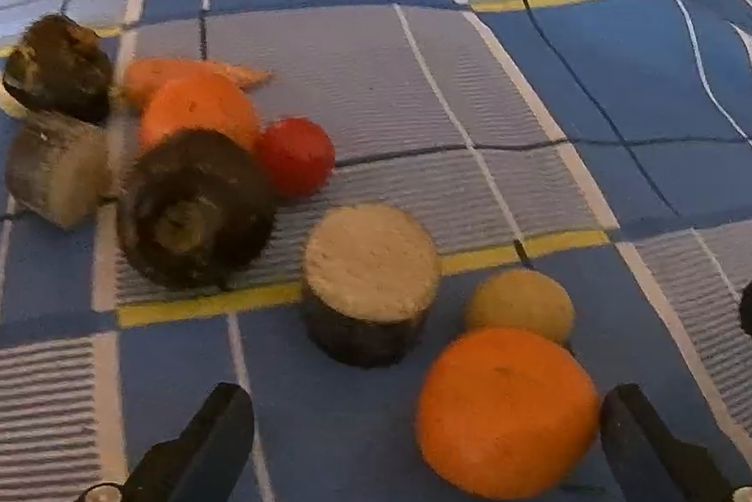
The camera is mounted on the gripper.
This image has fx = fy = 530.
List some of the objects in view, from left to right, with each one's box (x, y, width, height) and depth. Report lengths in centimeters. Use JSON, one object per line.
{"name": "cut root vegetable piece", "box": [5, 112, 104, 117], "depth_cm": 12.5}
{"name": "orange fruit", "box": [139, 73, 121, 79], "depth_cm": 14.4}
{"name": "red cherry tomato", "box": [255, 117, 80, 81], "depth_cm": 15.8}
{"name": "cut root vegetable piece", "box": [301, 204, 140, 163], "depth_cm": 12.8}
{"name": "orange fruit", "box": [416, 328, 184, 171], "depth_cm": 10.3}
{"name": "small brown ball", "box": [465, 268, 110, 76], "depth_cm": 13.8}

